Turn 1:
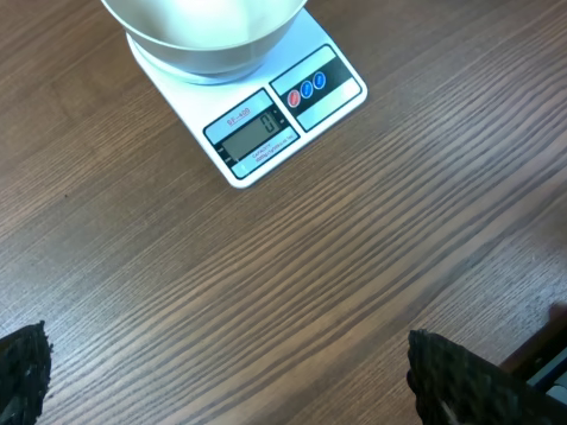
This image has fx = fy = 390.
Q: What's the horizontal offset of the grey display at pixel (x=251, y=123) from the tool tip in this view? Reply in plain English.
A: From here, 1.1 cm right.
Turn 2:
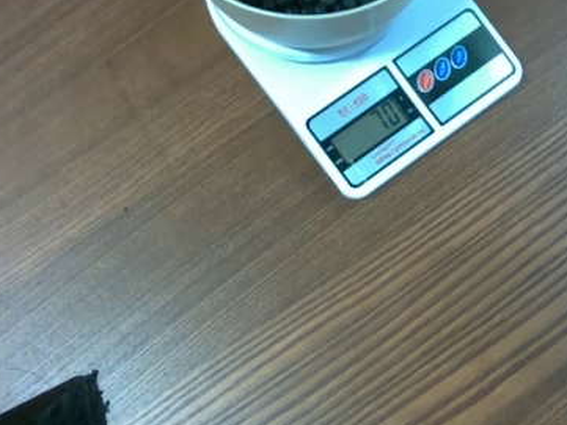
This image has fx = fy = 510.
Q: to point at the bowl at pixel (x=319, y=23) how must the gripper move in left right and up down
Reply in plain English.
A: You'd go 1.7 cm left and 5.2 cm up.
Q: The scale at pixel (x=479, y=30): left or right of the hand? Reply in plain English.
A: Pretty sure it's right.
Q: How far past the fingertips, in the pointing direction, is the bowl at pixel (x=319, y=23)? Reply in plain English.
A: 20.7 cm from the fingertips.
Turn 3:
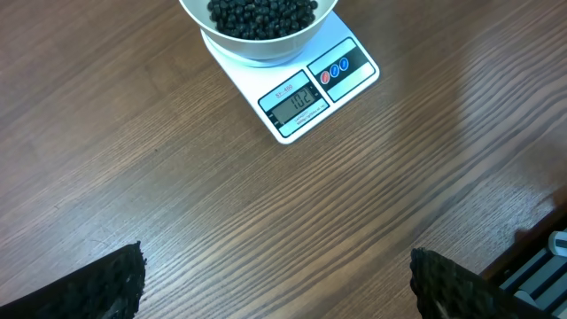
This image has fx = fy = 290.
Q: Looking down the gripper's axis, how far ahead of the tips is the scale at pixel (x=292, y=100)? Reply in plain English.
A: I'd say 26.0 cm.
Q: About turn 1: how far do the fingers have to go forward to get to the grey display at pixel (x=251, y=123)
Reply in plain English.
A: Close to 26.1 cm.
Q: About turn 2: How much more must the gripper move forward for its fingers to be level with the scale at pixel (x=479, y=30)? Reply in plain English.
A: The scale at pixel (x=479, y=30): 29.7 cm.
